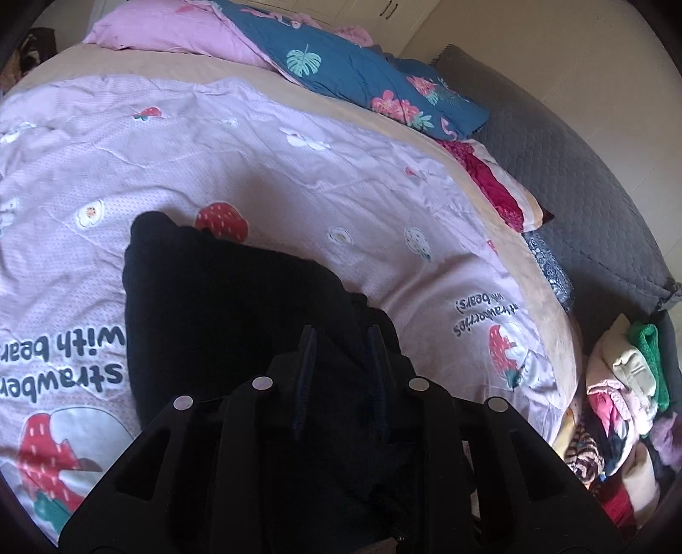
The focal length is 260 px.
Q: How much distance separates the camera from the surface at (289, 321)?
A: about 18.6cm
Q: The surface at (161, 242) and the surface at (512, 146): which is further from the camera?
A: the surface at (512, 146)
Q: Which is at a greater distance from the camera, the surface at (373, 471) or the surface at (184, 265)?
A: the surface at (184, 265)
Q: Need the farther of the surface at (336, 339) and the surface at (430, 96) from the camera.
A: the surface at (430, 96)
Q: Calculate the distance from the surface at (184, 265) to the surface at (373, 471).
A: about 20.0cm
